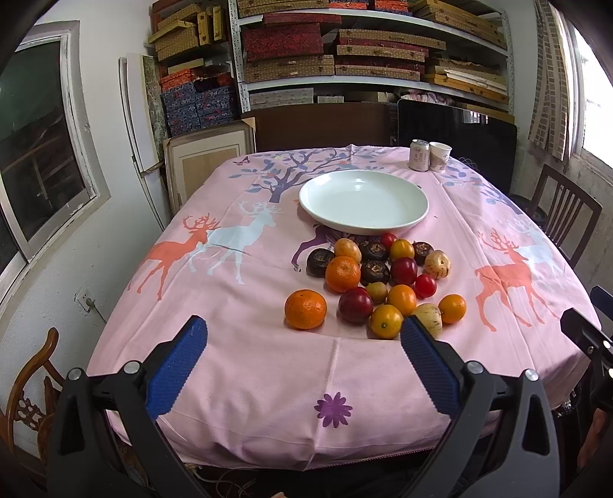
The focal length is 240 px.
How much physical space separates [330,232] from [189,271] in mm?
242

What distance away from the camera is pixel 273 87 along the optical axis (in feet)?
3.860

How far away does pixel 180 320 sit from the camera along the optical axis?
26.7 cm

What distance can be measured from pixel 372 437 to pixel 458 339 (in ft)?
0.475

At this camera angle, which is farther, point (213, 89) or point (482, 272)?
point (213, 89)

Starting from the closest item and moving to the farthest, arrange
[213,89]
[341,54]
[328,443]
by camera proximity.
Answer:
[328,443], [341,54], [213,89]

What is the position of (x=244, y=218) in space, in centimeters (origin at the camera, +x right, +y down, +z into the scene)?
(-11.6, -6.7, 45.2)

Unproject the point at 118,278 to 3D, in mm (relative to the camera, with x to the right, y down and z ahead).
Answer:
(-1047, 147, 1031)

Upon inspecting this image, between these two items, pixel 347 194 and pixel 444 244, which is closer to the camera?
pixel 444 244

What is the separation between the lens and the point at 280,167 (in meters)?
0.680

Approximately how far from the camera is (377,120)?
1.202 m

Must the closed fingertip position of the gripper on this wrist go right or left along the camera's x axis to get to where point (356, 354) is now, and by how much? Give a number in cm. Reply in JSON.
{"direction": "right", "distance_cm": 5.3}

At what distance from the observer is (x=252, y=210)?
0.471 meters

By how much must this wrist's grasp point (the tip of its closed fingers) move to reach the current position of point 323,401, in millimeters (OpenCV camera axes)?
(18, 98, 49)

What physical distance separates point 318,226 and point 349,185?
0.175 metres

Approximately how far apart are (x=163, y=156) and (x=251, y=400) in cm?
169.1

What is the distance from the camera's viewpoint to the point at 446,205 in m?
0.455

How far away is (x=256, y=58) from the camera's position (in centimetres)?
95.6

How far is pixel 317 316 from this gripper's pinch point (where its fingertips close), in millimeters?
120

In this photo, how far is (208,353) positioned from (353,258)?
0.709 feet

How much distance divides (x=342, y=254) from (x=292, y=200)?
9.39 inches

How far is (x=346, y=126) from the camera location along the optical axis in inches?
48.96

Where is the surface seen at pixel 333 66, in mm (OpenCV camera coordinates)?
(174, -1070, 1039)

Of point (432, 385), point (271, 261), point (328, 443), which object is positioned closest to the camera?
point (432, 385)

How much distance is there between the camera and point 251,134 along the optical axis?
1256mm

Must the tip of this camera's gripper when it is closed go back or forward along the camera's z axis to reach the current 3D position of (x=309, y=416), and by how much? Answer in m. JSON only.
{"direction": "forward", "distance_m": 0.040}

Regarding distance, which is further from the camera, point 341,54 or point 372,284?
point 341,54
